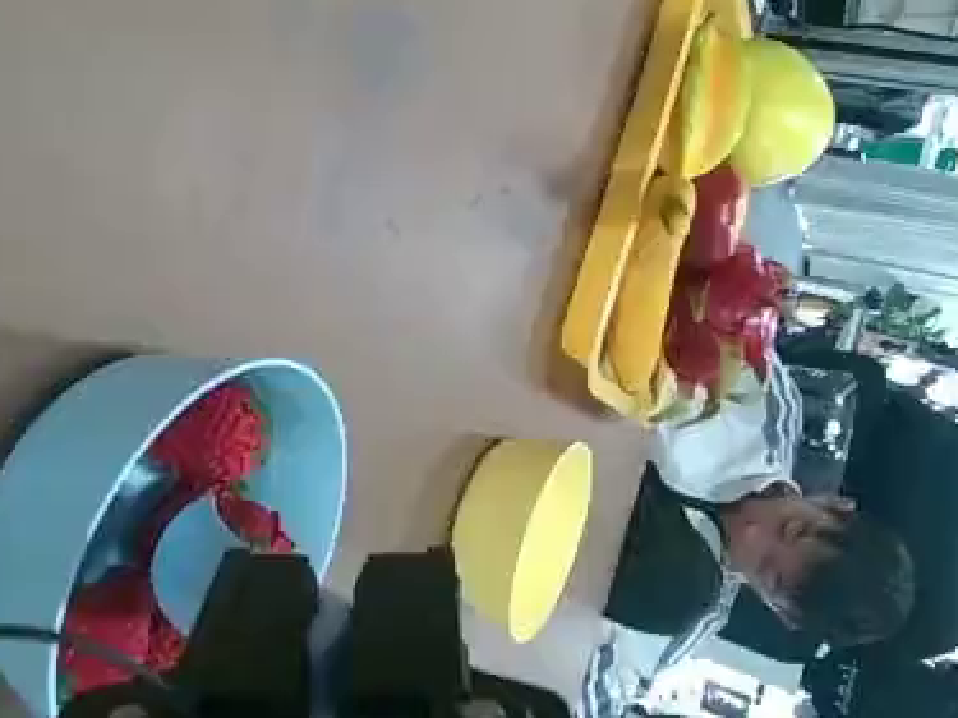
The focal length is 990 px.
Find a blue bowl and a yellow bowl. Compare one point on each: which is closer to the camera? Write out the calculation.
Blue bowl: pixel (67, 486), depth ≈ 23.2 cm
Yellow bowl: pixel (522, 519), depth ≈ 52.6 cm
Compare the depths: 23.2 < 52.6
Answer: blue bowl
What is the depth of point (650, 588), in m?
0.98
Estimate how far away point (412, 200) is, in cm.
42.6
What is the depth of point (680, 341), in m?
0.74
